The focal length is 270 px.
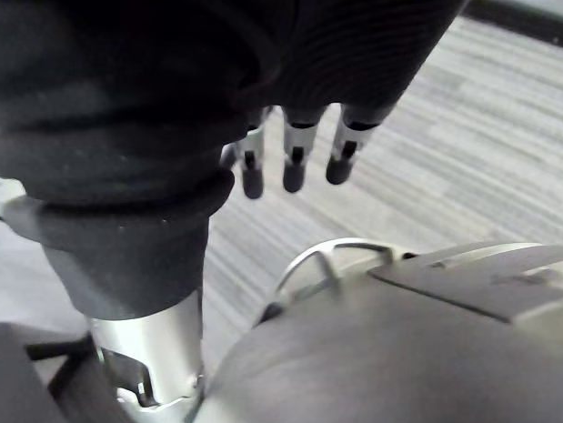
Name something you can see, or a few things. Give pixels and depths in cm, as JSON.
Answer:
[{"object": "silver-grey segment", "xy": [148, 360], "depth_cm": 6.7}]

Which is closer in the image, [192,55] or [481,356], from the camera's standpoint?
[192,55]

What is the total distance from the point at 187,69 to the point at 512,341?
13.2 centimetres

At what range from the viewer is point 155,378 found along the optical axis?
7.0cm

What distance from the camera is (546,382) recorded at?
0.08 meters

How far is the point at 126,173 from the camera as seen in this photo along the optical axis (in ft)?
0.15

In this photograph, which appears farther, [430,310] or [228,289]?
[228,289]

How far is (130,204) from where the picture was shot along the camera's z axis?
5.1 cm

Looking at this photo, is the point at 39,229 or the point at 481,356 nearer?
the point at 39,229

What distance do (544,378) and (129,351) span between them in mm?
122

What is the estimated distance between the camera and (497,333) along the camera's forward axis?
4.10 inches

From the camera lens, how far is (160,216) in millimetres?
52

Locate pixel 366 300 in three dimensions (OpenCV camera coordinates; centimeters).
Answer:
(4.3, 4.5, 13.7)

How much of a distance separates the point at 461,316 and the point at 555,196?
63.1cm

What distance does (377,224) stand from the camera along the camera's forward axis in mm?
603

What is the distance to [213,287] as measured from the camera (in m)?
0.67

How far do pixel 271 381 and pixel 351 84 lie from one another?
0.10m

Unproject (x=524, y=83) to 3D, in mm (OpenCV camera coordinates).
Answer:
(526, -277, 620)
